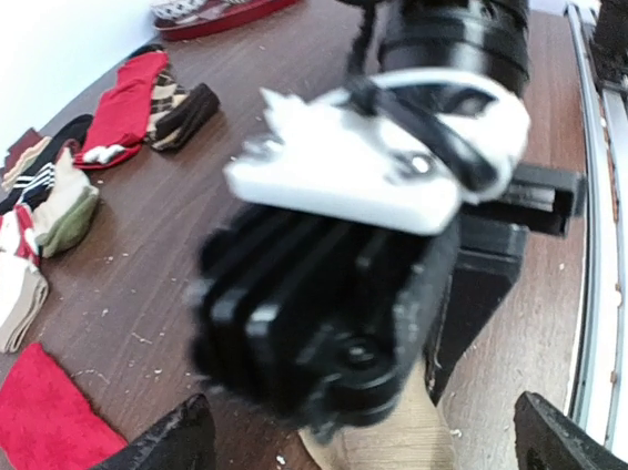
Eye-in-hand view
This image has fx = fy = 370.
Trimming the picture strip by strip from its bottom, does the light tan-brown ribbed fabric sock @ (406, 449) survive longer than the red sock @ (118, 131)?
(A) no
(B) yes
(A)
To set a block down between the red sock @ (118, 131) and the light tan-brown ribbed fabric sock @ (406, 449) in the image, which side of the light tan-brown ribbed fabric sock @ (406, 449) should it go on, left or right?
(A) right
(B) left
(B)
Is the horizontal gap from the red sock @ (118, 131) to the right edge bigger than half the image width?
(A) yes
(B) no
(A)
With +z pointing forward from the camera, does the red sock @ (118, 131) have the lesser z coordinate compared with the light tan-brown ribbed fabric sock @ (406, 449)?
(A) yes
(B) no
(B)
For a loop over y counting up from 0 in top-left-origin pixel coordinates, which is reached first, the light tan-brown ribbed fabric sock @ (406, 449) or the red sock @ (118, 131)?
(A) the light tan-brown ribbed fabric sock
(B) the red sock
(B)
